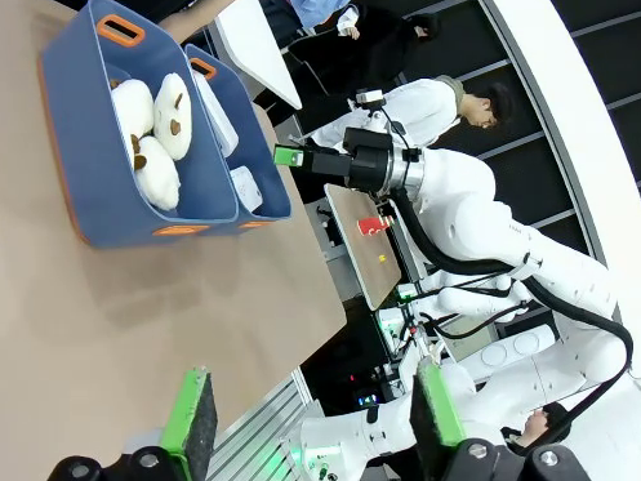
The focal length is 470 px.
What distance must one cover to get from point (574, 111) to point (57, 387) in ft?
15.041

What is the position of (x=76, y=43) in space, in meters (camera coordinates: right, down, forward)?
(-0.249, -0.206, 0.407)

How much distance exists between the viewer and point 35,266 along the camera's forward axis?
358 millimetres

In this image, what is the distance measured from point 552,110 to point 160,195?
431.5 centimetres

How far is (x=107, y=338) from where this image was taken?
1.348 feet

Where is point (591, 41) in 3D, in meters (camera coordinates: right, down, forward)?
(2.681, -2.005, 3.816)

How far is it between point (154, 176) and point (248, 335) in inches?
11.33

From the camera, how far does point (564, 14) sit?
3895mm

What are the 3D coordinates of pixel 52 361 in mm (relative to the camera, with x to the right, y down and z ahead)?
(-225, 99, 337)

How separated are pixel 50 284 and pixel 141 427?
0.523 feet

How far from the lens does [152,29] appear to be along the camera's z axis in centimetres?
54.0

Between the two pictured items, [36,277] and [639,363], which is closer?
[36,277]

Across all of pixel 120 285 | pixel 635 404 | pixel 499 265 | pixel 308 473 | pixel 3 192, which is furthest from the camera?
pixel 635 404

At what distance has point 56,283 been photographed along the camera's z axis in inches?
14.76

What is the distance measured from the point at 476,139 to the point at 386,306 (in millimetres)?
2552

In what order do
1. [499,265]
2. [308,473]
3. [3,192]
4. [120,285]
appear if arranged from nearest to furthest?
1. [3,192]
2. [120,285]
3. [499,265]
4. [308,473]

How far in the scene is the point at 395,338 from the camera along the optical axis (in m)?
2.080

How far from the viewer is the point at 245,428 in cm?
80.4

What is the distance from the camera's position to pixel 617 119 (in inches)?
147.58

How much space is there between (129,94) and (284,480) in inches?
29.38

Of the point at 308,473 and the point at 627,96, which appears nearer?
the point at 308,473

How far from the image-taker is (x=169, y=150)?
0.529m

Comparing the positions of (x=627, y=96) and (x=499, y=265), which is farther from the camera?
(x=627, y=96)
